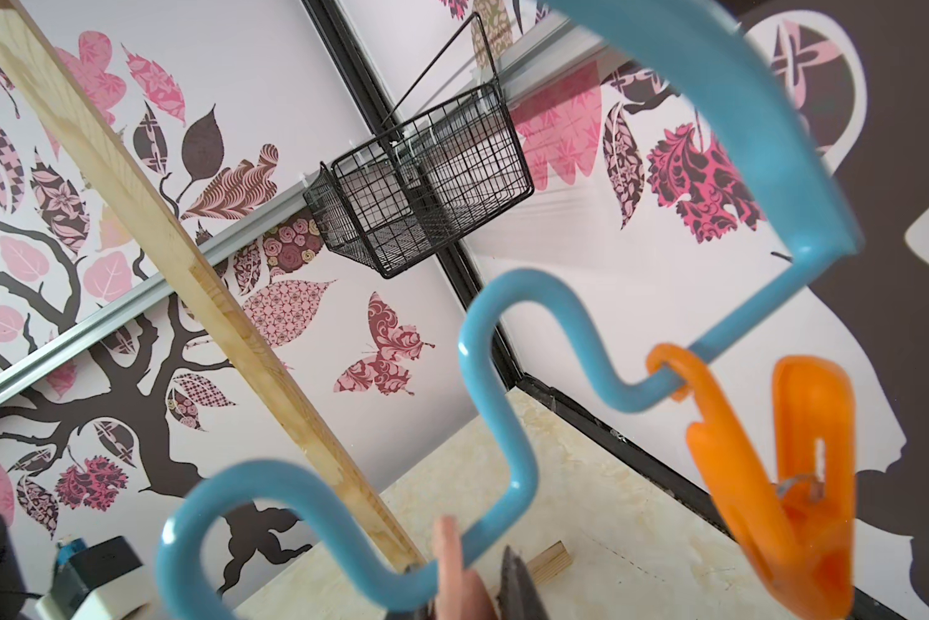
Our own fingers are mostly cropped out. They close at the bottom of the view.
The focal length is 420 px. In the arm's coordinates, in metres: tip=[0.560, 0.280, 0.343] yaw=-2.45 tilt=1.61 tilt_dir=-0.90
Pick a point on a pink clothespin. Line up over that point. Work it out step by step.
Pink clothespin: at (452, 571)
Where the gripper would land: (463, 585)
Offset right in the image ≈ 0.007 m (as if seen from straight overhead; perspective puts the point's pixel left of the landing spot)
Offset up in the image ≈ -0.012 m (as if seen from straight overhead; perspective puts the point's pixel above the landing spot)
Image right, in the arm's axes = (cos(yaw), sin(yaw)) = (cos(-2.45), sin(-2.45)) = (-0.770, -0.638)
Image up, in the arm's axes = (-sin(yaw), cos(yaw)) = (0.638, -0.770)
Move = offset right * image right + offset up * image up = 0.007 * (-0.770, -0.638) + (-0.012) * (0.638, -0.770) = (-0.013, 0.005) m
Goal = tip + move = (0.560, 0.280) + (-0.013, 0.005) = (0.547, 0.285) m
Length of the move = sqrt((-0.013)^2 + 0.005^2) = 0.014 m
Already lined up (within 0.02 m)? 0.014 < 0.02, so yes
